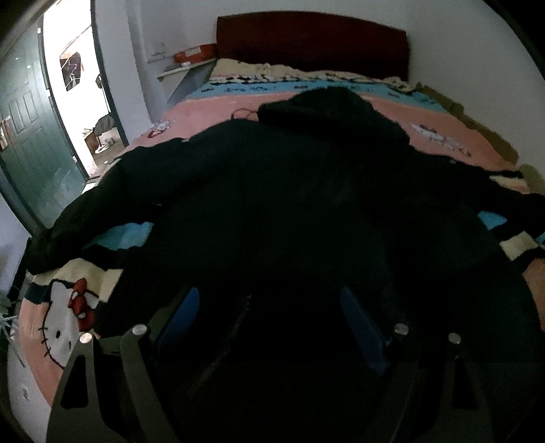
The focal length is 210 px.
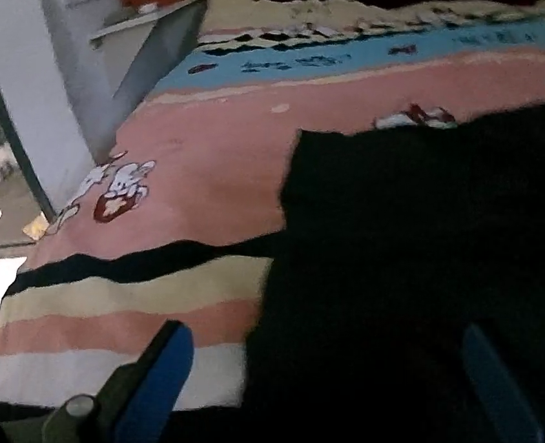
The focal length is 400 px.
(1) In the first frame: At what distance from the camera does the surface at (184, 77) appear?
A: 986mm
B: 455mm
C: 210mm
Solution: A: 986mm
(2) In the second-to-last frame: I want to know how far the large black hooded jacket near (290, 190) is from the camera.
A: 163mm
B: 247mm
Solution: B: 247mm
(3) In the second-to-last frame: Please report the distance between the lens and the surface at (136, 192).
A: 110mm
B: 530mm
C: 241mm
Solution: C: 241mm
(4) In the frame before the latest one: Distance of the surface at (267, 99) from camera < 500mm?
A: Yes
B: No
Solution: B: No
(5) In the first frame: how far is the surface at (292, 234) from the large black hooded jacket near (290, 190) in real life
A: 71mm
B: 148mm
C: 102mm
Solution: A: 71mm
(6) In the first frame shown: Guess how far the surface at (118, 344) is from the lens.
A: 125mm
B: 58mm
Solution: B: 58mm
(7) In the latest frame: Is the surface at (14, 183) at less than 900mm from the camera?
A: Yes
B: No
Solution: B: No
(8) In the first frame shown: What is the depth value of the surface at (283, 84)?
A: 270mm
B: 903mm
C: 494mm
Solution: B: 903mm
